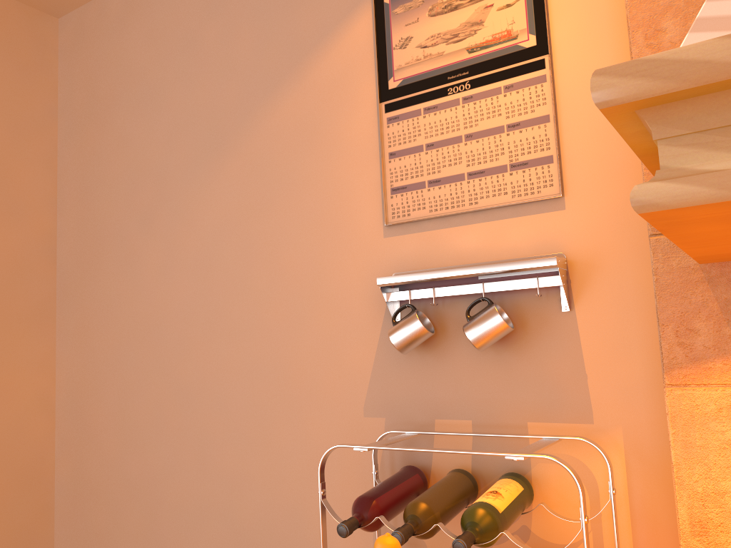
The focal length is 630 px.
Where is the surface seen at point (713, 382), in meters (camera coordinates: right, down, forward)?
(0.54, 0.17, 0.98)

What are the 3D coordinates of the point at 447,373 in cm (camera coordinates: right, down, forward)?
(18, 22, 139)

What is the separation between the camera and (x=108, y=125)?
83.7 inches

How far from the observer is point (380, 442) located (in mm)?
1253

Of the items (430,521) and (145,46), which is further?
(145,46)

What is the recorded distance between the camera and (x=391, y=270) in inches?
58.4

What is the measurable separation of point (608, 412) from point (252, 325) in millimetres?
928

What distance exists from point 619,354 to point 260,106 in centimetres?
113

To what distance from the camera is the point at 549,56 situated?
1.30m

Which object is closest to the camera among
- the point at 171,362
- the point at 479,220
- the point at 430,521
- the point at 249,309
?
the point at 430,521

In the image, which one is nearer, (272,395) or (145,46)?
(272,395)

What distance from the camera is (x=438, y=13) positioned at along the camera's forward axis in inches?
57.5

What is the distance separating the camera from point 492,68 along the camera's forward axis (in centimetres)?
138

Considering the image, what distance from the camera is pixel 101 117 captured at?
215 cm

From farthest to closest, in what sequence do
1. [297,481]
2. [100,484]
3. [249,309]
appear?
[100,484] > [249,309] > [297,481]

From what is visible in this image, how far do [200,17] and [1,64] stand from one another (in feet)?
2.54

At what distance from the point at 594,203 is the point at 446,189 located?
32 centimetres

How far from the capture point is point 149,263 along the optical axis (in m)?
1.96

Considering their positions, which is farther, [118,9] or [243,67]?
[118,9]

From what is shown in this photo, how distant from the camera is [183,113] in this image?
6.31 feet

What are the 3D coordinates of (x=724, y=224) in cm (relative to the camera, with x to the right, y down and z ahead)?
(36, -5, 63)

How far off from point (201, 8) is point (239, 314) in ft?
3.08

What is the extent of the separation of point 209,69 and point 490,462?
1.35 meters
